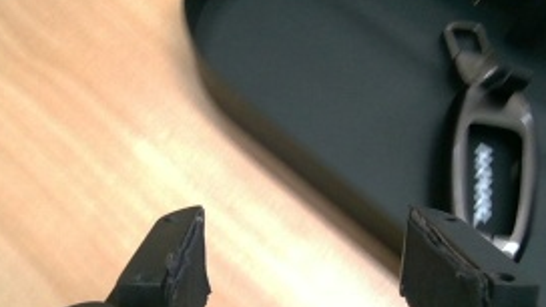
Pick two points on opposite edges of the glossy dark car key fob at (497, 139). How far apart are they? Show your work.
Actual size ≈ 3.6 cm
Edge pixels: (453, 141), (535, 138)
Apparent size = √((535 − 453)² + (141 − 138)²) = 82 px
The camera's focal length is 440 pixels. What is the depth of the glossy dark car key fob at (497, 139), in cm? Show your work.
Distance = focal length × actual size / apparent size = 440 × 3.6 / 82 = 19.3 cm
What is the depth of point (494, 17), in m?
0.239
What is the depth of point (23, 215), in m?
0.198
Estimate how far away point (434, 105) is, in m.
0.219
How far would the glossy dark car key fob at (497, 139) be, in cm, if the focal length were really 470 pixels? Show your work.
Distance = focal length × actual size / apparent size = 470 × 3.6 / 82 = 20.6 cm
